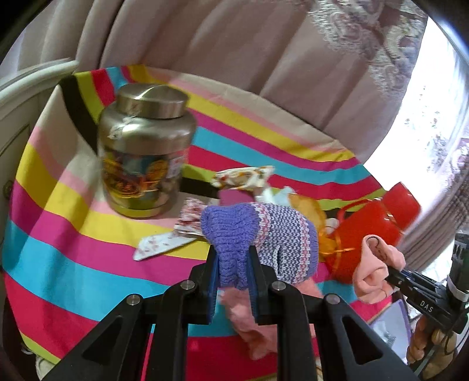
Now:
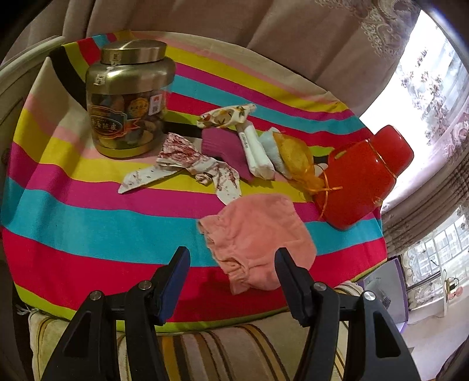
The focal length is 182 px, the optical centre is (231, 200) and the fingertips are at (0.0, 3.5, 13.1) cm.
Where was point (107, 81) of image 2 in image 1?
[123, 136]
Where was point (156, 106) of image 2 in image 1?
[175, 169]
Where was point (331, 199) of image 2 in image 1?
[343, 260]
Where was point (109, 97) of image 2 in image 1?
[125, 155]
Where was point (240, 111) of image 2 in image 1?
[259, 174]
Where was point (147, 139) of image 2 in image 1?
[163, 200]
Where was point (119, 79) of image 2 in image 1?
[136, 136]
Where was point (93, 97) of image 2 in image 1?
[107, 150]
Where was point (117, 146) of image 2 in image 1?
[130, 205]
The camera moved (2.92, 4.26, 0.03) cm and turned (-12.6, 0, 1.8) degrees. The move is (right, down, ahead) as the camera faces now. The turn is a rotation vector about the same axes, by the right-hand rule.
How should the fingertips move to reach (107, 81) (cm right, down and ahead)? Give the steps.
In image 1: (123, 136)
Lens distortion: too large to triangulate
Depth: about 13.6 cm
Right of the camera: about -14.3 cm
Down from the camera: about -13.7 cm
Offset = (right, down, depth) - fingertips = (-14.3, -13.7, 13.6) - (0.0, 3.5, 13.1) = (-14.3, -17.2, 0.5) cm
Between the fingers? no
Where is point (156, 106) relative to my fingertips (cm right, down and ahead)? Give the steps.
In image 1: (175, 169)
Lens distortion: too large to triangulate
Depth: about 20.5 cm
Right of the camera: about -10.2 cm
Down from the camera: about -12.7 cm
Offset = (right, down, depth) - fingertips = (-10.2, -12.7, 20.5) - (0.0, 3.5, 13.1) = (-10.2, -16.2, 7.4) cm
Between the fingers? no
